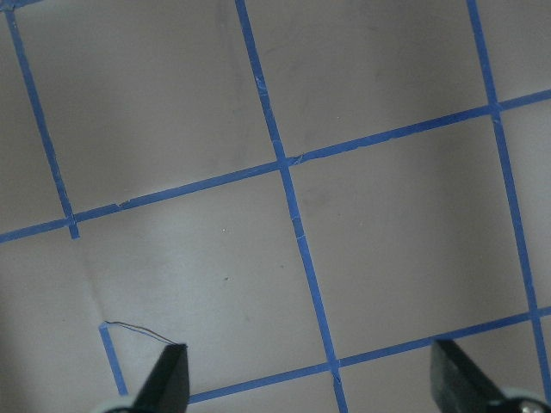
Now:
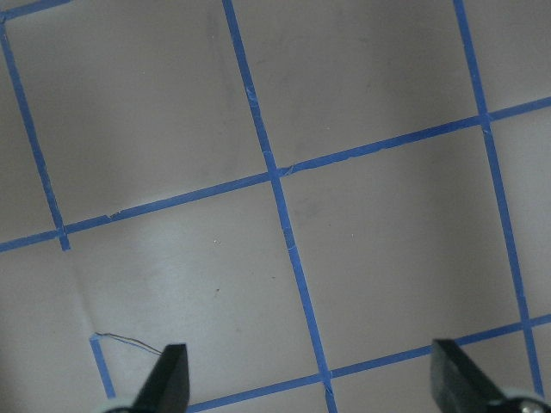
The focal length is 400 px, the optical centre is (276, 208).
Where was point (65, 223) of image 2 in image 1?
[74, 211]
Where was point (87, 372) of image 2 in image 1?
[96, 361]
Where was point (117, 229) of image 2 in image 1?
[126, 217]
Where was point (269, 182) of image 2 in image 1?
[278, 171]
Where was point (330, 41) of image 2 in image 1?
[340, 30]
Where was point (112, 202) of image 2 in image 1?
[121, 191]
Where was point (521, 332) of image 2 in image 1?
[529, 322]
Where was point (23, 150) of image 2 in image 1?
[33, 138]
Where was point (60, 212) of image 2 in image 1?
[70, 201]
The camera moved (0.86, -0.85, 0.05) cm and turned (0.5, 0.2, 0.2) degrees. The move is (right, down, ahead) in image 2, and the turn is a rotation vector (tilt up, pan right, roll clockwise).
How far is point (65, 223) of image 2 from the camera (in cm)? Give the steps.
Match in image 1: (74, 211)
Lens distortion: small
Without the rotation = (74, 211) rotated by (-0.5, -0.2, -0.2) degrees = (72, 215)
Disparity in y = 215 - 223 = -8 px, too small to triangulate
Depth ≈ 44.6 cm
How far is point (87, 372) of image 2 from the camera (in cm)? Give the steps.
Match in image 1: (96, 361)
Lens distortion: small
Without the rotation = (96, 361) rotated by (-0.5, -0.2, -0.2) degrees = (94, 366)
Disparity in x = 94 - 87 = 7 px, too small to triangulate
Depth ≈ 46.2 cm
